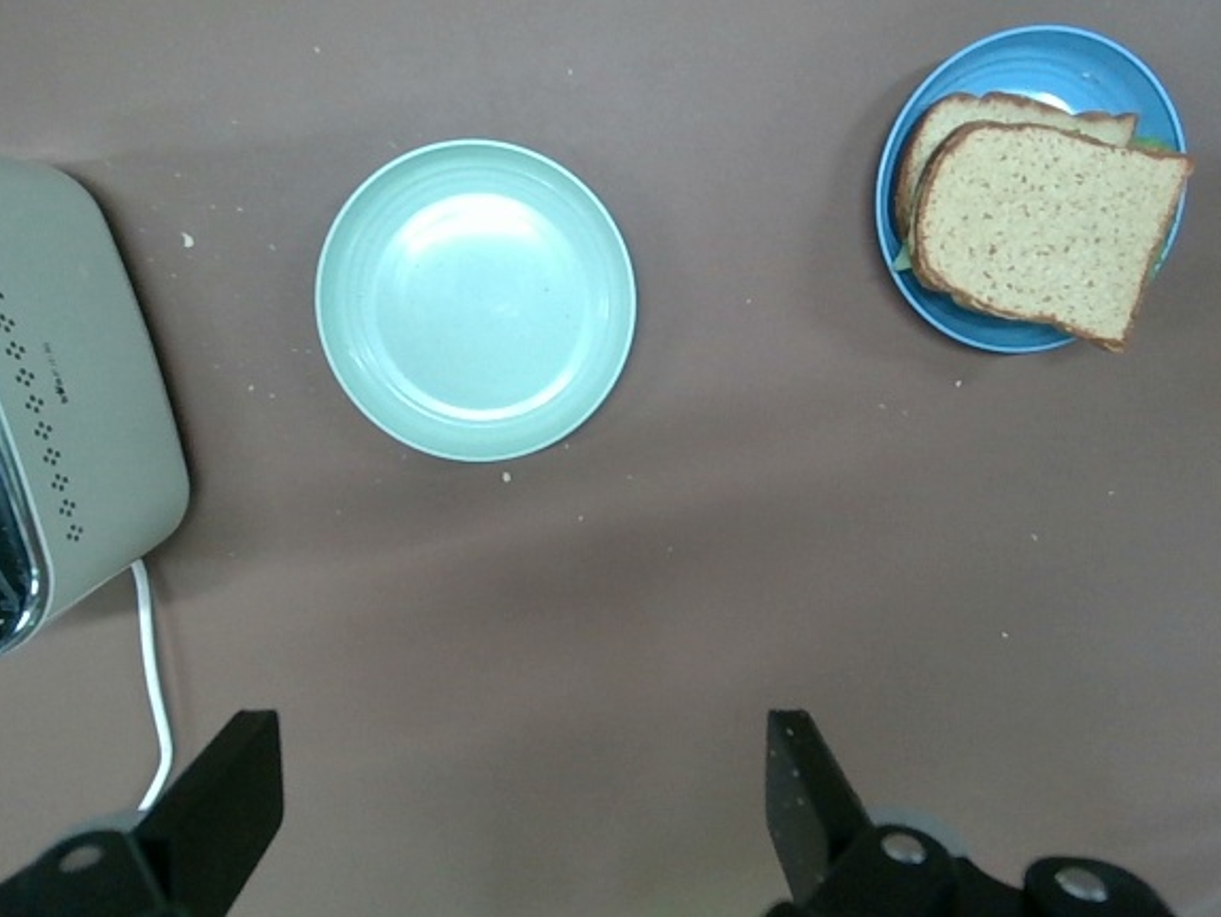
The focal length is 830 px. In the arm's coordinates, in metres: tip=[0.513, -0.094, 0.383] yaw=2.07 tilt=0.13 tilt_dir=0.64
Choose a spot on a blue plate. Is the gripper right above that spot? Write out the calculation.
Blue plate: pixel (475, 273)
Spot straight below the gripper: (551, 382)
Error right in the picture ~ -0.046 m
Error up in the picture ~ 0.071 m
Picture right, in the arm's axes = (cos(yaw), sin(yaw)) = (cos(2.07), sin(2.07)) = (-0.479, 0.878)
Picture up, in the arm's axes = (-sin(yaw), cos(yaw)) = (-0.878, -0.479)
Move = error right * picture right + error up * picture up = -0.046 * (-0.479, 0.878) + 0.071 * (-0.878, -0.479) = (-0.040, -0.074) m
New position = tip + move = (0.513, -0.094) + (-0.040, -0.074) = (0.473, -0.168) m
Distance to move = sqrt((-0.040)**2 + (-0.074)**2) = 0.084 m
Lined up (within 0.02 m)? 0.084 >= 0.02, so no
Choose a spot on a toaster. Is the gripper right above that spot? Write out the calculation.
Toaster: pixel (41, 475)
Spot straight below the gripper: (551, 382)
Error right in the picture ~ -0.239 m
Error up in the picture ~ -0.011 m
Picture right, in the arm's axes = (cos(yaw), sin(yaw)) = (cos(2.07), sin(2.07)) = (-0.479, 0.878)
Picture up, in the arm's axes = (-sin(yaw), cos(yaw)) = (-0.878, -0.479)
Move = error right * picture right + error up * picture up = -0.239 * (-0.479, 0.878) + (-0.011) * (-0.878, -0.479) = (0.124, -0.205) m
New position = tip + move = (0.513, -0.094) + (0.124, -0.205) = (0.637, -0.299) m
Distance to move = sqrt(0.124**2 + (-0.205)**2) = 0.240 m
Lined up (within 0.02 m)? 0.240 >= 0.02, so no
